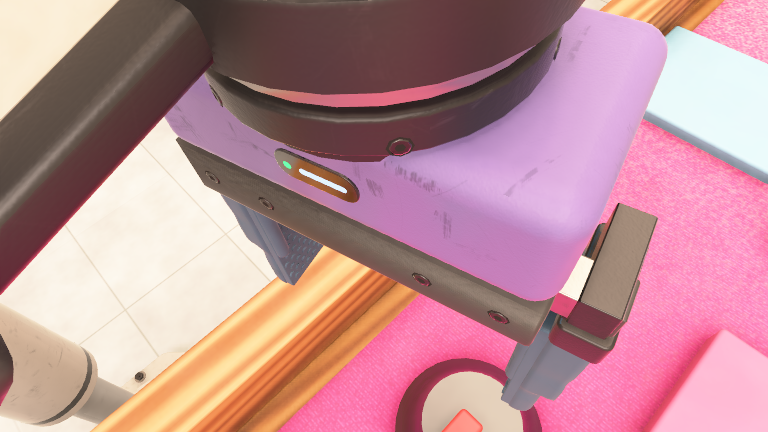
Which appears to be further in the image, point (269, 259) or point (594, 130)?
point (269, 259)

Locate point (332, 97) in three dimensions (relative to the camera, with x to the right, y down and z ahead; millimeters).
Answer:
(-7, -15, 63)

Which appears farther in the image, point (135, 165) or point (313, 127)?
point (135, 165)

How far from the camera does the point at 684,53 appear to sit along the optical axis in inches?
22.04

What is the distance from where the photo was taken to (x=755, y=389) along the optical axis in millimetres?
351

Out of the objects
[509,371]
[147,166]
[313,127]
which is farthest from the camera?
[147,166]

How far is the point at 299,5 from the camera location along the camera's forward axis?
1.91 inches

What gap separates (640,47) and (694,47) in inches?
23.62

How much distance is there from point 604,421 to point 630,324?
8.5 cm

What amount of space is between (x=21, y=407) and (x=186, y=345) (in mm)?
604

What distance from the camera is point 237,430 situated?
1.276ft

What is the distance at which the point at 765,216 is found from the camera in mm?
454

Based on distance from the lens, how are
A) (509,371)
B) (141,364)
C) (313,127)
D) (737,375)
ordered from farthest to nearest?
(141,364) > (737,375) > (509,371) > (313,127)

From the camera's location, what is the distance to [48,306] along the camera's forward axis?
1.299 m

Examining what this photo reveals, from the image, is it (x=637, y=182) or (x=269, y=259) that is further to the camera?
(x=637, y=182)

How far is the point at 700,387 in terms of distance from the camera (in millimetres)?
354

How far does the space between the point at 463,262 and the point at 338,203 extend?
27mm

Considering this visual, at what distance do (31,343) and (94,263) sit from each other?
2.791 ft

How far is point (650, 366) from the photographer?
38.8 centimetres

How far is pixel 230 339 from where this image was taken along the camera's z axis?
1.196ft

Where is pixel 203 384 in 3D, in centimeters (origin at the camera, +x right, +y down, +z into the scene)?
(-12.9, 12.0, 34.8)

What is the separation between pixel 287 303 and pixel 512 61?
0.336m

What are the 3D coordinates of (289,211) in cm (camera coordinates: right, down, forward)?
(-2.2, -0.1, 11.6)
